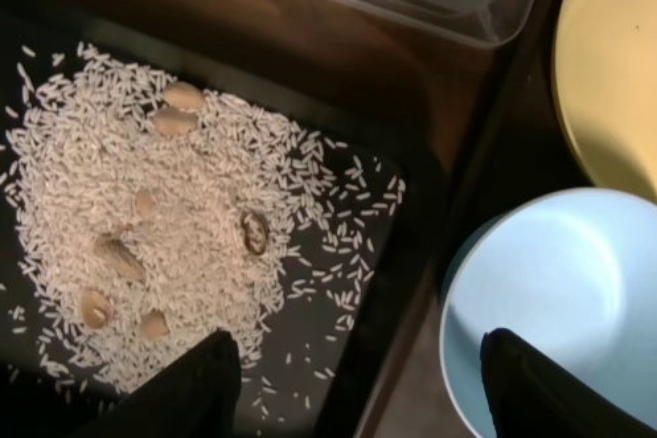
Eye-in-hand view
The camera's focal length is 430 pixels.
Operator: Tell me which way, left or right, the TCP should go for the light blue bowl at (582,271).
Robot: right
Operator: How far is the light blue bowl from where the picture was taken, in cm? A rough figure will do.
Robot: 22
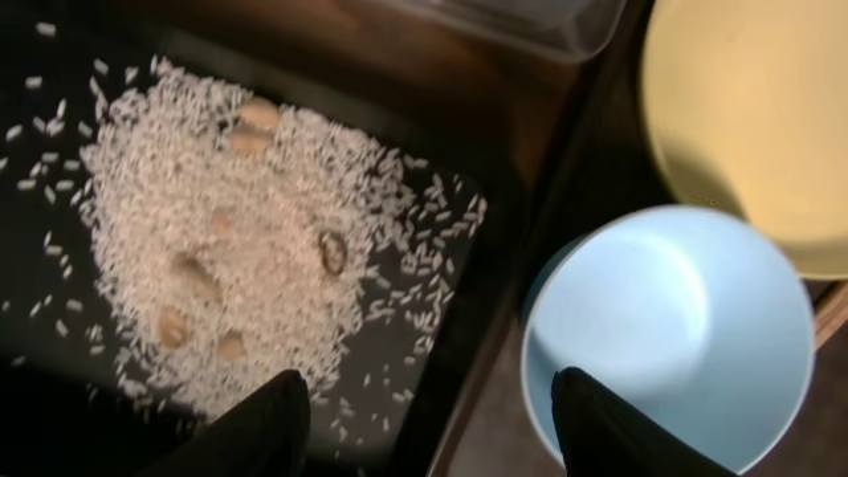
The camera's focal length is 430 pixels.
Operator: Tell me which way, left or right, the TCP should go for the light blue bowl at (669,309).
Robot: right
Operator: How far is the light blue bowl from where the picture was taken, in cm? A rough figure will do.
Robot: 21
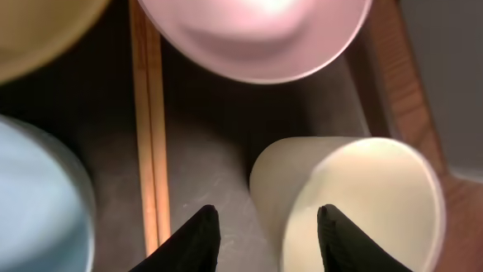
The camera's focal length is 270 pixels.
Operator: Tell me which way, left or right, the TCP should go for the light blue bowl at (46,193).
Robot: left
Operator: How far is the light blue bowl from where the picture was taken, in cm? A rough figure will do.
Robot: 14
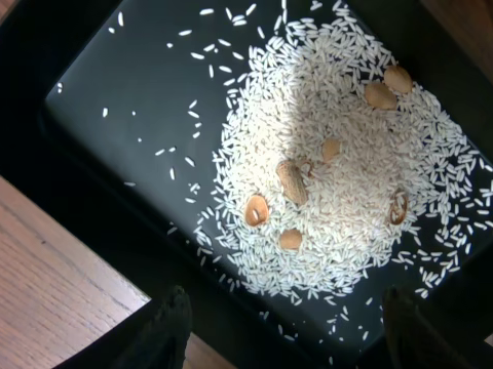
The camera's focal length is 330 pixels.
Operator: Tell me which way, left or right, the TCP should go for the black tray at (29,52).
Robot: left
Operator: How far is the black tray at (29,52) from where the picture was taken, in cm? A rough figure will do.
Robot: 16
